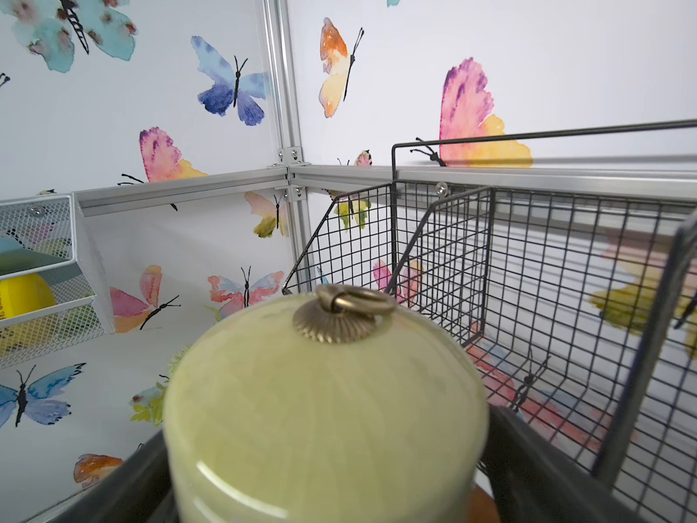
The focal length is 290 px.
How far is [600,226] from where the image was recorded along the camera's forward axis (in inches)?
8.34

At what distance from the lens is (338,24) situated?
1.247 ft

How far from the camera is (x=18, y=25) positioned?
335 millimetres

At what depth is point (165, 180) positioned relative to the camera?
44.8 centimetres

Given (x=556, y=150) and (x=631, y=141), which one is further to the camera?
(x=556, y=150)

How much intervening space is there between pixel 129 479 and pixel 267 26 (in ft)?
1.874

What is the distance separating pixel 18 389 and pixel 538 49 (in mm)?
709

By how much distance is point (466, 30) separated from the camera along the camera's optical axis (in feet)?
0.845

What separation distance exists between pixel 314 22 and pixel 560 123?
0.361m

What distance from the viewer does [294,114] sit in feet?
1.647

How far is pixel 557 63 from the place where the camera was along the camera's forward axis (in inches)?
8.44

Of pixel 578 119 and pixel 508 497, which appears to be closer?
pixel 508 497

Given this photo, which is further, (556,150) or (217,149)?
(217,149)

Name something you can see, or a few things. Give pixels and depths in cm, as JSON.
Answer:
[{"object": "yellow bottle", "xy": [21, 293], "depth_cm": 26.4}]

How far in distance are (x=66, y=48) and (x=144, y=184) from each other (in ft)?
0.568

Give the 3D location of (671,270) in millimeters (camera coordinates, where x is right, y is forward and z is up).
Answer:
(108, 103, -3)

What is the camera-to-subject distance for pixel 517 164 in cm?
25.1

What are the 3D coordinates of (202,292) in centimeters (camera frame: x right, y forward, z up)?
(-26.3, 51.6, -5.1)
